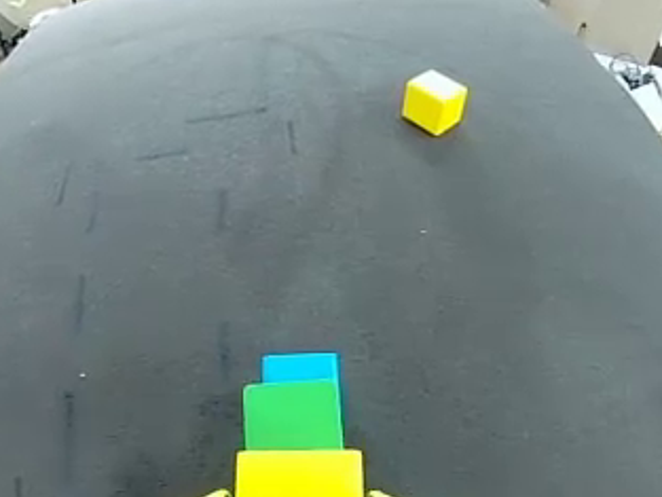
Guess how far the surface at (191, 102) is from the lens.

It's roughly 323 millimetres from the lens.

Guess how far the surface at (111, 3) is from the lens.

It's roughly 483 millimetres from the lens.

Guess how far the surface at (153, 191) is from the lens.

It's roughly 268 millimetres from the lens.

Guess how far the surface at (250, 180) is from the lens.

It's roughly 271 millimetres from the lens.

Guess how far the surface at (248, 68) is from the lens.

It's roughly 350 millimetres from the lens.

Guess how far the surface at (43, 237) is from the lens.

It's roughly 249 millimetres from the lens.

